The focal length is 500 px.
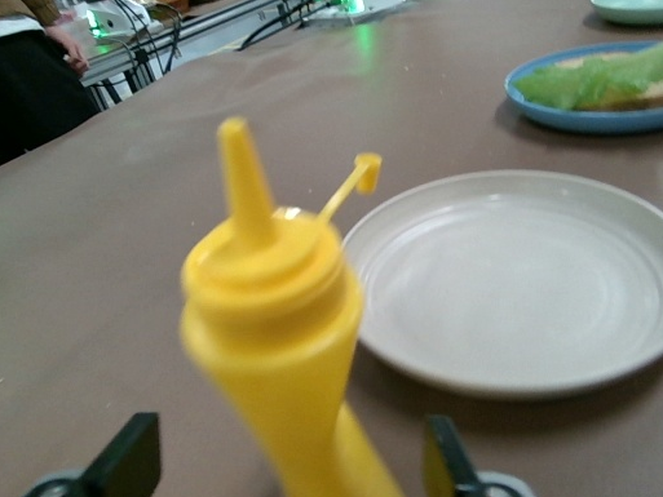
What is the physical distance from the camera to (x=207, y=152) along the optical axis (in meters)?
0.588

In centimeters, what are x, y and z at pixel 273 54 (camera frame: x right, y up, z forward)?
(-11.0, 36.5, 94.0)

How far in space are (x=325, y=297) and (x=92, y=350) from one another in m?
0.282

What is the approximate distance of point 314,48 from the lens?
2.988 feet

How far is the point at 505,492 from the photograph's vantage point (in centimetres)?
10.7

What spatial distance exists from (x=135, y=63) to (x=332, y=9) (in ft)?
2.584

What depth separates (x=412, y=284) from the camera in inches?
12.33

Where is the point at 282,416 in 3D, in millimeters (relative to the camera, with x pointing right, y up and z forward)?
(-11, -38, 112)

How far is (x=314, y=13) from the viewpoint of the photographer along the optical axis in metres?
1.122

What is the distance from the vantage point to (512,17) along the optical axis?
2.689ft

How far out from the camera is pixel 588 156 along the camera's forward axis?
1.346 ft

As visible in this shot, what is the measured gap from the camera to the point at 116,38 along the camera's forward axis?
1.596 metres

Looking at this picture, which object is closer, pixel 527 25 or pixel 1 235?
pixel 1 235

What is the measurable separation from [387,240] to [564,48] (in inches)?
18.60

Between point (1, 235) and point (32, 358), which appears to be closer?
point (32, 358)

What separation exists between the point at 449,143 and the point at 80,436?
0.385 meters

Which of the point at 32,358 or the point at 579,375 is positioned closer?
the point at 579,375

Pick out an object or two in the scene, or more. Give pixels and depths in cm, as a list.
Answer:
- bottle [286,376]: 10.4 cm
